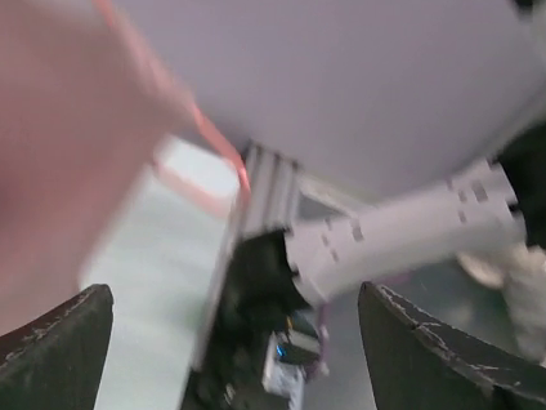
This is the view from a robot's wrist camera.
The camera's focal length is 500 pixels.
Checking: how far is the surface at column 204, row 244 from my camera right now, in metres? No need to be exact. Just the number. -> 0.64
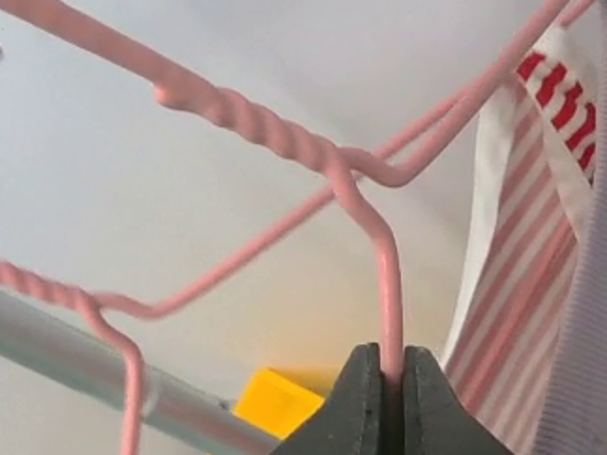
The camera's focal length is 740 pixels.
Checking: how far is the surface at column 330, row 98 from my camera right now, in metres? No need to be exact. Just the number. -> 0.43
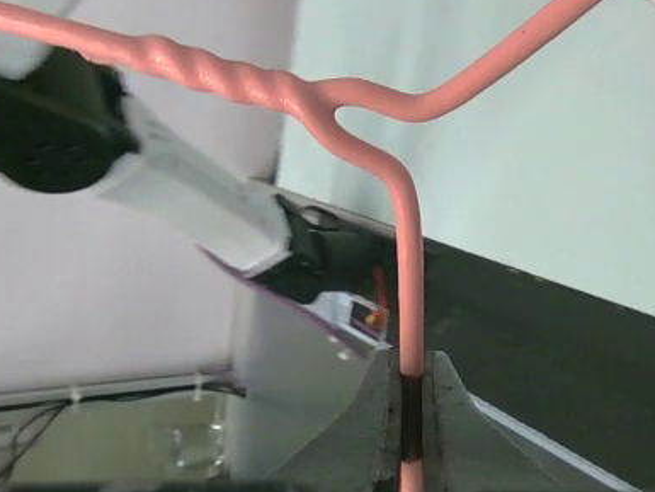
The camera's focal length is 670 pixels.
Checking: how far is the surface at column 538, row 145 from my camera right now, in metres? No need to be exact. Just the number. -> 0.53
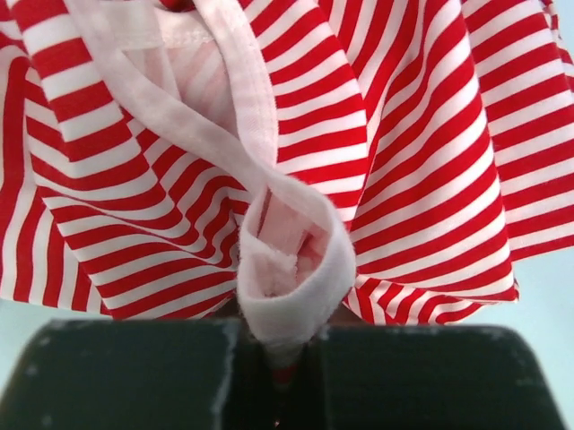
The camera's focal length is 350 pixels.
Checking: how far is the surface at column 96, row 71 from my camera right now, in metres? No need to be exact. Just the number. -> 0.11
